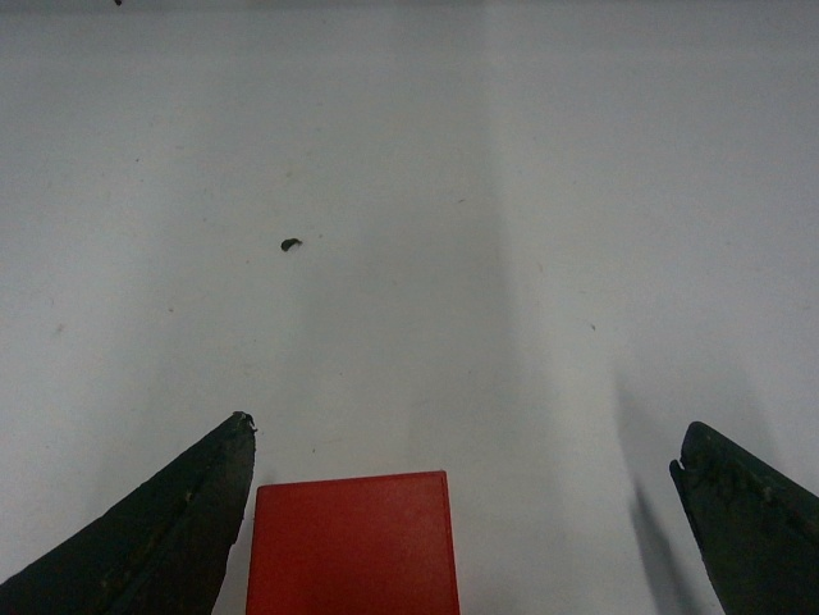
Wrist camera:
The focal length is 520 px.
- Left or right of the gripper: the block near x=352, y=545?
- Should be left.
